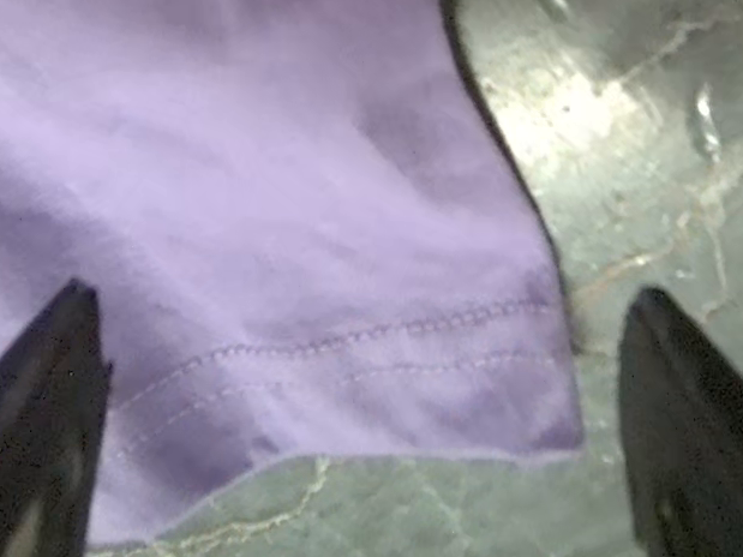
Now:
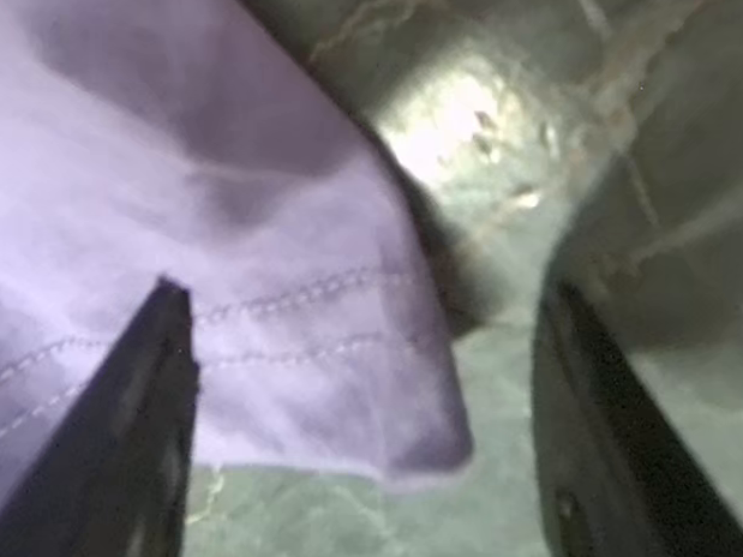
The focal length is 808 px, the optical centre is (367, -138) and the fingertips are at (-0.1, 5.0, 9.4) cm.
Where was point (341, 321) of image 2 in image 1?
[485, 340]
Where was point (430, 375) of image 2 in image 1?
[563, 380]
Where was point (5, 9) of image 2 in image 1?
[347, 88]
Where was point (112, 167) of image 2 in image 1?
[325, 208]
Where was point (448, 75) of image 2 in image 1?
[603, 168]
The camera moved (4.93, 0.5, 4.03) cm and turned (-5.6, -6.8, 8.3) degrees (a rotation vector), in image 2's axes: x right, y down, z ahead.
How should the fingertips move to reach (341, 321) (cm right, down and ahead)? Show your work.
Same point in image 1: (485, 340)
Lens distortion: small
Corrected for the turn = (485, 340) rotated by (5.6, 6.8, -8.3) degrees = (638, 223)
Shift in x = 638 − 341 = 297 px
Pixels from centre = 638 − 367 = 271 px
Depth = (focal length × move right − pixels from centre × move ahead) / shift = (808 × 4.93 − 271 × 4.03) / 297 = (3983.44 − 1092.13) / 297 = 2891.31 / 297 = 9.7 cm
Right of the camera ≈ -0.3 cm
Down from the camera ≈ 5.2 cm
From the fingertips = (right, down, depth) − fingertips = (-0.3, 5.2, 9.7) − (-0.1, 5.0, 9.4) = (-0.2, 0.2, 0.3) cm
Is that point where the fingertips would close? yes
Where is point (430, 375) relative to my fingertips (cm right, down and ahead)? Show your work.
Same point in image 1: (563, 380)
Lens distortion: small
Corrected for the turn = (563, 380) rotated by (5.6, 6.8, -8.3) degrees = (721, 254)
Shift in x = 721 − 430 = 291 px
Pixels from centre = 721 − 367 = 354 px
Depth = (focal length × move right − pixels from centre × move ahead) / shift = (808 × 4.93 − 354 × 4.03) / 291 = (3983.44 − 1426.62) / 291 = 2556.82 / 291 = 8.8 cm
Right of the camera ≈ 0.7 cm
Down from the camera ≈ 5.2 cm
From the fingertips = (right, down, depth) − fingertips = (0.7, 5.2, 8.8) − (-0.1, 5.0, 9.4) = (0.8, 0.2, -0.6) cm
Is that point where the fingertips would close? yes
